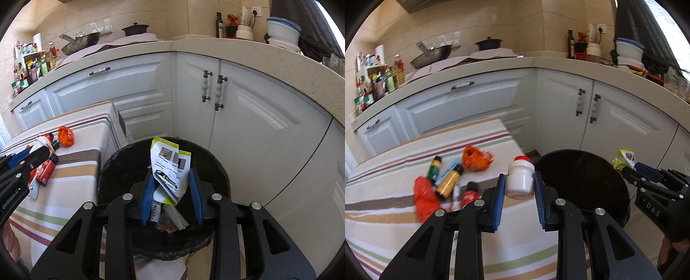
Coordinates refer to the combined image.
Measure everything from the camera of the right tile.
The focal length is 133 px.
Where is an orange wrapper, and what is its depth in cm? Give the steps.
Position in the image: (475, 160)
Edges: (473, 171), (479, 149)
Span in pixels = sqrt((479 - 473)**2 + (171 - 149)**2) = 23 px
Physical span ~ 4.1 cm
Distance = focal length * physical span / span in pixels = 133 * 4.1 / 23 = 23.7 cm
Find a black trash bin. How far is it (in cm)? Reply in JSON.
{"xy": [582, 183], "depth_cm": 37.8}
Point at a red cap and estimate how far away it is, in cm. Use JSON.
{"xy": [521, 158], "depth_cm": 12.7}
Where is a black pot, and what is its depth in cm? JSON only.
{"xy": [488, 43], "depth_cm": 68.7}
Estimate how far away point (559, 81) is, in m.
0.559
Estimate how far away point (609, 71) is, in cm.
28.8
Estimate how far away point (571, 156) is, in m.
0.370
